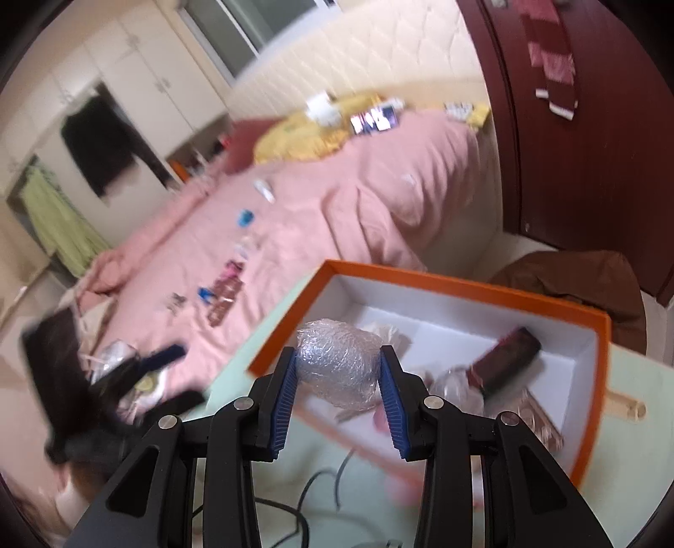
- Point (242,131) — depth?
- 111.2 centimeters
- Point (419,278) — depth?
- 19.3 centimeters
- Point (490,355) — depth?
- 14.9 centimeters
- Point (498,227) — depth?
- 85.8 centimeters
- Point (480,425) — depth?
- 6.5 centimeters
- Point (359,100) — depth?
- 73.7 centimeters
